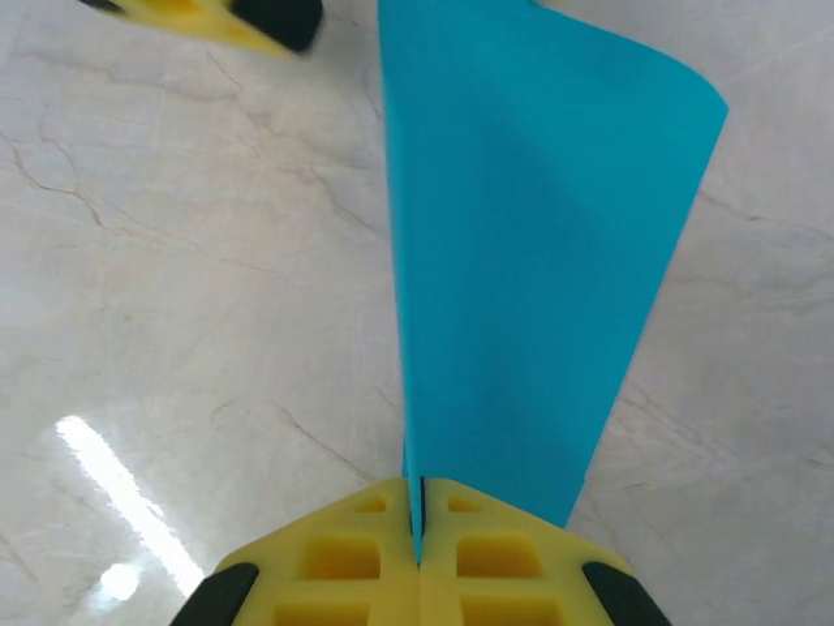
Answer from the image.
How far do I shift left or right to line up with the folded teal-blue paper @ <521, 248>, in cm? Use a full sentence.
The lateral offset of the folded teal-blue paper @ <521, 248> from the gripper fingertips is 2.5cm to the right.
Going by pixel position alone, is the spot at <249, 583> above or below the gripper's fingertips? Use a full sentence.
The spot at <249, 583> appears below the gripper's fingertips in the frame.
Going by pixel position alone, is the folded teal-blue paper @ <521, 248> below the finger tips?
No.
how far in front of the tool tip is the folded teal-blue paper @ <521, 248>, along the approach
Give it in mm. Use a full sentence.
The remaining forward travel before the fingers are even with the folded teal-blue paper @ <521, 248> is 48mm.
